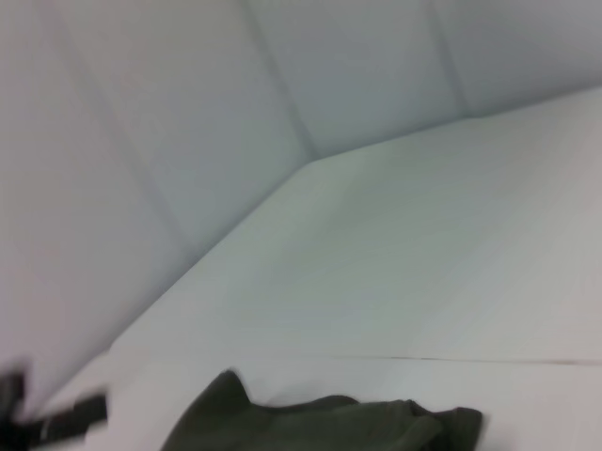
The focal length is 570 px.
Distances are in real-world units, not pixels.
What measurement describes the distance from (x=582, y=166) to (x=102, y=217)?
69.6cm

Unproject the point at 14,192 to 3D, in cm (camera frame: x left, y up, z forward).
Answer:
(42.0, 5.0, 82.7)

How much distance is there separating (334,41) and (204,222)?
41.7 centimetres

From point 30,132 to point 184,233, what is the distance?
0.985 feet

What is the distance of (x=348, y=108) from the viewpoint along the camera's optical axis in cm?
114.0

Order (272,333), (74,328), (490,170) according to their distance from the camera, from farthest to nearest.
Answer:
(74,328) → (490,170) → (272,333)

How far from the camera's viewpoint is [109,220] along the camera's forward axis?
0.93 m

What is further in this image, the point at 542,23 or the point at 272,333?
the point at 542,23

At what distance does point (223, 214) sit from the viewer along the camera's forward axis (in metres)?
1.09

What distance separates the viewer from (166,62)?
1.01 meters

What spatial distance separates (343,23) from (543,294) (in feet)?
2.37

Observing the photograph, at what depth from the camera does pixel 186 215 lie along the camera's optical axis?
3.389 feet

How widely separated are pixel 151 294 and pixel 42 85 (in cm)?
37.1

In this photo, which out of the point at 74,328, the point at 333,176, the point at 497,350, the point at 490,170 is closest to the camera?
the point at 497,350

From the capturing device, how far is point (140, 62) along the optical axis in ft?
3.21

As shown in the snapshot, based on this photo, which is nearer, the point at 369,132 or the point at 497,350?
the point at 497,350

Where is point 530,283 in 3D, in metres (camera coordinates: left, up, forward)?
(-0.194, -0.049, 0.497)

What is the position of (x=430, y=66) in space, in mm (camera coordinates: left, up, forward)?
(-214, 279, 993)

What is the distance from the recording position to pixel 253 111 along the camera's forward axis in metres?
1.15

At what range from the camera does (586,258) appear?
0.49 m

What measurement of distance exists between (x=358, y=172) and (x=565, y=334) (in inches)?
25.39

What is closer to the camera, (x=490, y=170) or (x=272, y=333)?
(x=272, y=333)

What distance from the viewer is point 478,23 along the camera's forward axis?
909mm
